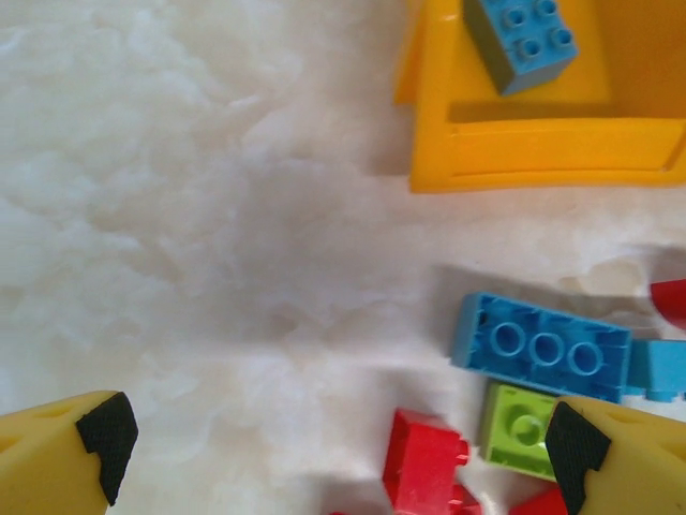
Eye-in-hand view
What's the depth of the red brick at pixel (x=429, y=467) in this frame in millimeters? Reply in plain English.
Answer:
About 149 millimetres from the camera.
Is the spot at (x=199, y=136) set back farther from the camera than the long blue brick at pixel (x=541, y=349)?
Answer:
yes
From the camera, how far is the spot at (x=242, y=392) in millimeters? Reply in plain English.
Answer:
Depth: 181 millimetres.
Does the lime brick at pixel (x=520, y=429) lie farther from the camera than the spot at (x=289, y=89)?
Answer:
no
Could you estimate how far the spot at (x=235, y=387) is from the camera in millimeters? Reply in plain English.
Answer:
It's about 181 millimetres away.
How far is the spot at (x=45, y=336) from where the picture was taken in millimeters? Reply in plain English.
Answer:
It's roughly 182 millimetres from the lens.
Camera-to-spot at (x=552, y=390) range in millimeters? Reply in plain English.
Answer:
I'd say 162 millimetres.
